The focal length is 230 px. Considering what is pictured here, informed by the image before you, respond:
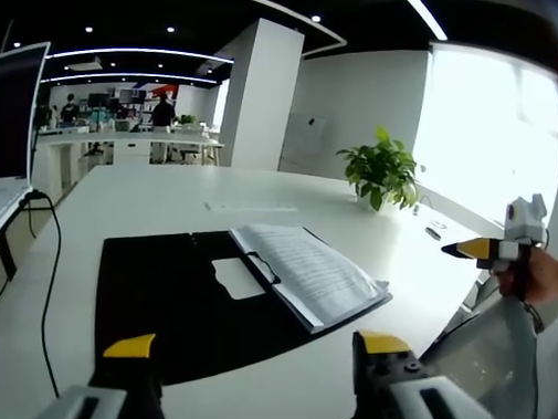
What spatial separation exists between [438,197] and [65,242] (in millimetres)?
2738

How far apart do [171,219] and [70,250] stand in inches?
10.12

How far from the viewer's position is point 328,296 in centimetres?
34.7

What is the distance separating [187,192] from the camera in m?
0.716

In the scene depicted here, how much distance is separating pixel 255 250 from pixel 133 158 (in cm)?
220.7

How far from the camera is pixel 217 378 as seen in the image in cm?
19.1

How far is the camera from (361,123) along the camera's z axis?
9.537 ft

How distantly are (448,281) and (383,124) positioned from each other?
263.4cm

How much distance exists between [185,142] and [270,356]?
2.567m

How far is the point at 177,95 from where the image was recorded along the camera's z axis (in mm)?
5893

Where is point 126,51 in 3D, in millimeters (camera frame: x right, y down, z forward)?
(-3303, -3768, 3544)

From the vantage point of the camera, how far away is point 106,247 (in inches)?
13.62

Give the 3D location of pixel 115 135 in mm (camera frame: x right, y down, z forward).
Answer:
(-1928, -952, 2202)

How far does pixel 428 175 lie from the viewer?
2.211 m

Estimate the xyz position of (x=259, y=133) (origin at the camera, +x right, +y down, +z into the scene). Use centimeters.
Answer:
(-25.2, -103.2, 302.2)

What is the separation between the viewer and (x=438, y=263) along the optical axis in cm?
61.7

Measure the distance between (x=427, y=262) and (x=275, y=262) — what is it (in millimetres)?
510

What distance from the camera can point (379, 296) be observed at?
0.378 meters

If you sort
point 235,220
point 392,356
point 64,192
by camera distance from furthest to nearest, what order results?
point 64,192 > point 235,220 > point 392,356

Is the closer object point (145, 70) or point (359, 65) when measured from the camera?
point (359, 65)

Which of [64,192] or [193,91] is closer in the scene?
[64,192]

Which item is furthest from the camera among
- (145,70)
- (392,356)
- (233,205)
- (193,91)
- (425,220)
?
(193,91)

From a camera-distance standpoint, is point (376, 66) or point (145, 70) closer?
point (376, 66)
